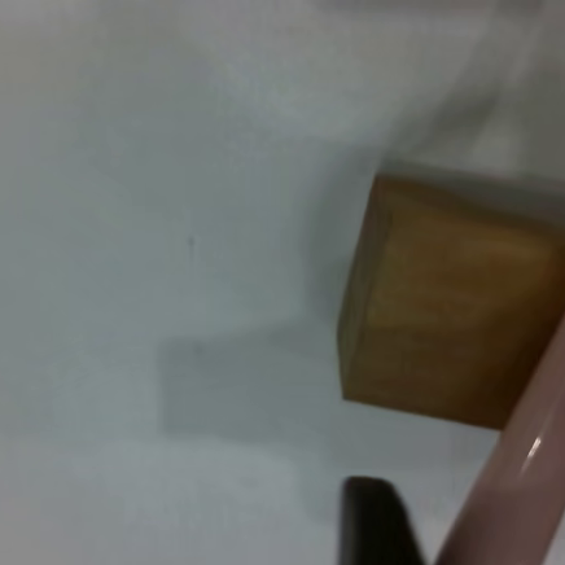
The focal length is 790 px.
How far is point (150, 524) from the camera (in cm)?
16.8
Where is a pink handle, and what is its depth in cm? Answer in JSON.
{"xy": [537, 478], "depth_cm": 11.1}
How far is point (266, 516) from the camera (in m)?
0.16
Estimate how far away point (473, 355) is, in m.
0.12
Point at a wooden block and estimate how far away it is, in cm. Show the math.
Location: (467, 318)
Edges: (427, 415), (488, 211)
Apparent size = √((488 − 427)² + (415 − 211)²) = 213 px
Actual size ≈ 3.3 cm
Distance from the camera = focal length × actual size ÷ apparent size = 790 × 3.3 ÷ 213 = 12.2 cm
